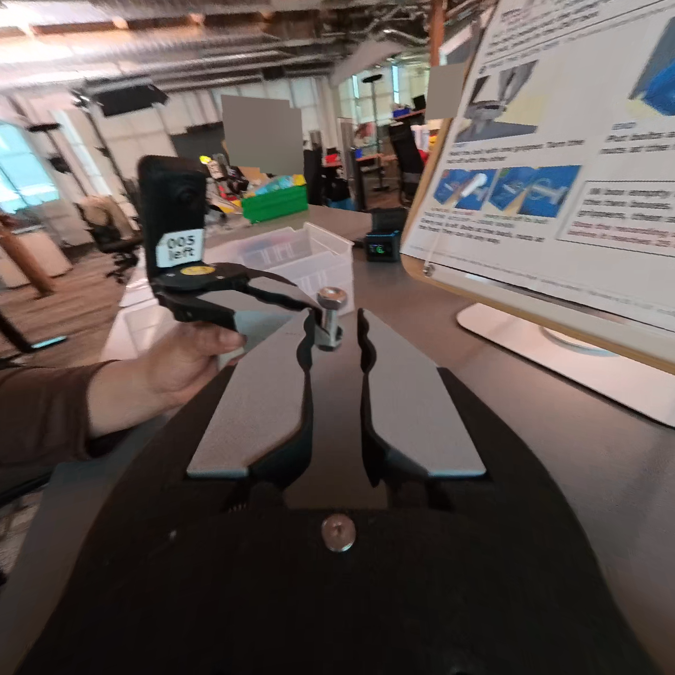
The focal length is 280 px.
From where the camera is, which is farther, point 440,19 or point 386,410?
point 440,19

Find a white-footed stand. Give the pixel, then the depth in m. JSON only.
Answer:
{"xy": [563, 366], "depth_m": 0.264}

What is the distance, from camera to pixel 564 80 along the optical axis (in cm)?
21.0

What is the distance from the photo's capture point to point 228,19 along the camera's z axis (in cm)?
453.8

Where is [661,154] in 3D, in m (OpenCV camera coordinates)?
(0.192, -0.109, 0.168)

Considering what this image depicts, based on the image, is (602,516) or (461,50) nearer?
(602,516)

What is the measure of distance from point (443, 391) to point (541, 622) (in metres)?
0.052

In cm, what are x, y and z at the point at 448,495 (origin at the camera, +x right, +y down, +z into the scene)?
(2.3, 3.3, 5.9)

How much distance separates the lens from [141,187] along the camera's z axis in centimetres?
19.7

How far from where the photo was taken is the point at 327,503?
0.667 feet

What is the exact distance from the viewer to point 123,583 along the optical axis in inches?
1.77

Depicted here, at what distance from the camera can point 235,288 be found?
237 millimetres

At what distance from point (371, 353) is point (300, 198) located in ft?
4.241

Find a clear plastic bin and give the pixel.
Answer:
(310,255)

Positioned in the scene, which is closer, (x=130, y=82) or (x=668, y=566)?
(x=668, y=566)

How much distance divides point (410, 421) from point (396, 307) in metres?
0.352

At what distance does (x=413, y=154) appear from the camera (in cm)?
234.6

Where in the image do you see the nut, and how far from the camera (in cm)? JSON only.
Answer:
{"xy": [328, 338], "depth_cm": 17.9}

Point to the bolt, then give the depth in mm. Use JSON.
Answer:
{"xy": [330, 314], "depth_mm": 176}

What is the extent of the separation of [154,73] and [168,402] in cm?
730.1

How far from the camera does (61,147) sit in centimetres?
483.8
